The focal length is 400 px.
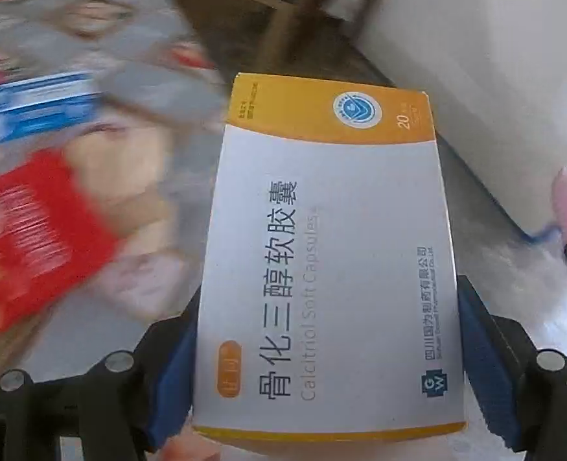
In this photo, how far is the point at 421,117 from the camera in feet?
0.409

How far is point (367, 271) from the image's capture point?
0.103 meters

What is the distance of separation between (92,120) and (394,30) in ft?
5.401

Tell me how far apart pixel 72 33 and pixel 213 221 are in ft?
1.665

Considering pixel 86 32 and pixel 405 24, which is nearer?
pixel 86 32

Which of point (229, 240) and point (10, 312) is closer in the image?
point (229, 240)

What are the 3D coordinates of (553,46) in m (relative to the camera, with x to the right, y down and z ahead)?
(0.951, -0.642, 1.066)

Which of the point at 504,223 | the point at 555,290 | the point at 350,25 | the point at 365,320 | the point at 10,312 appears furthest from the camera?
the point at 350,25

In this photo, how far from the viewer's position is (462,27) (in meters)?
1.342

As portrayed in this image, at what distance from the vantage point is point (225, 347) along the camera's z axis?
0.310ft

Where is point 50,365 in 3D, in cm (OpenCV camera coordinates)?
(-15.5, 9.2, 21.9)

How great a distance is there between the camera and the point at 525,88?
3.944 ft

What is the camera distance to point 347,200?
11.1cm

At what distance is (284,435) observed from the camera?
0.283 ft

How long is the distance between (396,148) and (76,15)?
0.578 m

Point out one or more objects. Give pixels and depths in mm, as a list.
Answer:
- smooth cardboard medicine box (330, 264): 103 mm

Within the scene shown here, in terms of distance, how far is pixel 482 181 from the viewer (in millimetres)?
1439

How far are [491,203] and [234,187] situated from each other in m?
1.520
